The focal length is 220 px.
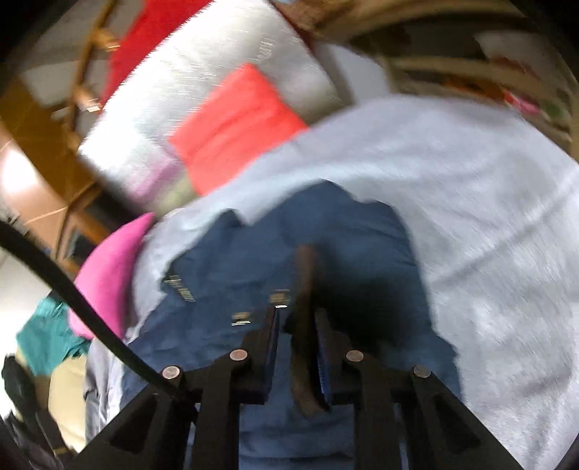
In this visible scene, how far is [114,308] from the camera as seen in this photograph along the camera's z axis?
396 mm

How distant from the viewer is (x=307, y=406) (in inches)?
3.60

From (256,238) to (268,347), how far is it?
6.83 inches

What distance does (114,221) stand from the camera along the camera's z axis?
0.742 meters

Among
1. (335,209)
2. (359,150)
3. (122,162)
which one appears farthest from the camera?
(122,162)

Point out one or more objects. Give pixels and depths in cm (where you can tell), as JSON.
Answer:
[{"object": "pink pillow", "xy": [108, 267], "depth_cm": 41.3}, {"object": "orange-red cushion", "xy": [235, 126], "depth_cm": 55.8}, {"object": "silver quilted sheet", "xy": [203, 65]}, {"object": "grey bedspread", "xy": [488, 216]}, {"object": "teal garment", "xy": [47, 332]}, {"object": "navy jacket", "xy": [235, 260], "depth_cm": 25.1}]

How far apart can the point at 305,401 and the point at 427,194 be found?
0.206 metres

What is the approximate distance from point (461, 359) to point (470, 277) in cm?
6.1

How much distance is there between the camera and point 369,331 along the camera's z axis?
11.9 cm

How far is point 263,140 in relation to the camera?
548 mm

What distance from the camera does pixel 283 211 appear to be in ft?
0.769

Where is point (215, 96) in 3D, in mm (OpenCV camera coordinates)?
(-259, -526, 566)

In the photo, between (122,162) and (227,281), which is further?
(122,162)

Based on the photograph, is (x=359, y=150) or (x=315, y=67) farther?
(x=315, y=67)

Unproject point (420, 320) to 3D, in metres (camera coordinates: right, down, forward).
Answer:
(0.075, 0.039, 0.111)

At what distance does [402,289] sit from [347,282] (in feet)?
0.117

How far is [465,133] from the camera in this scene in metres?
0.195

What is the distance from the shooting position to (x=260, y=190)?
37.8 centimetres
